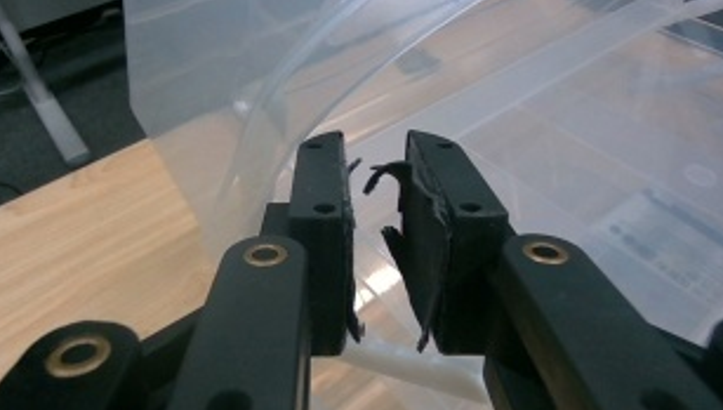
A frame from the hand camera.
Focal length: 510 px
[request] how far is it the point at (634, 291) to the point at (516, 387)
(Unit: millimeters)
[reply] roughly 313 mm
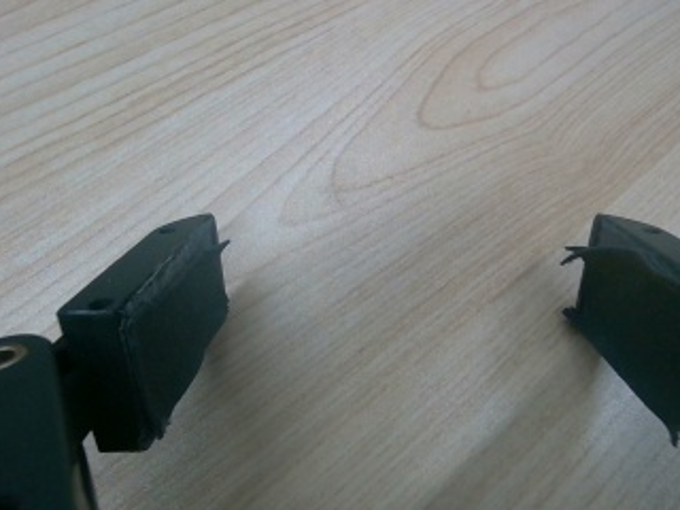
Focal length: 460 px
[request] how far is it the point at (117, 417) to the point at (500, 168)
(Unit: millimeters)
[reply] roughly 97 mm
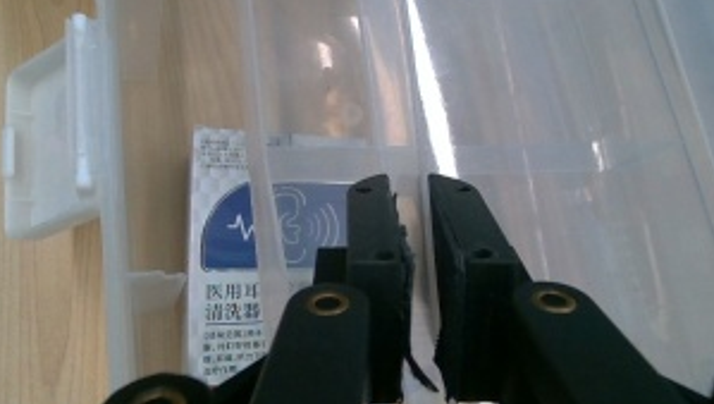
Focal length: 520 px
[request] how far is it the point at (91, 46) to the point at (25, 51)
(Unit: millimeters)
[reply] roughly 117 mm
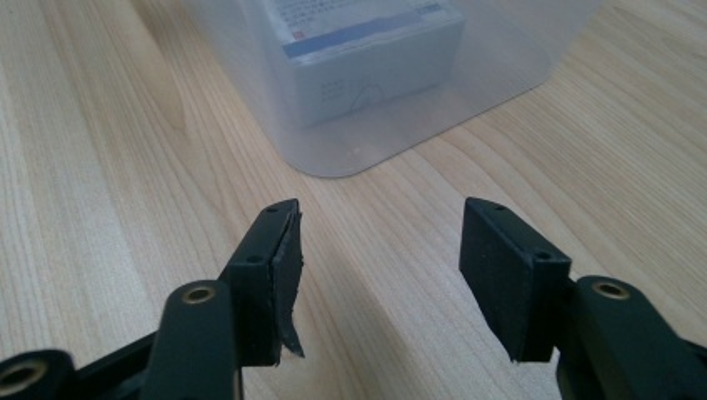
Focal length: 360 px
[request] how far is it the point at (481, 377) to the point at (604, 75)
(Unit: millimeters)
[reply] roughly 192 mm
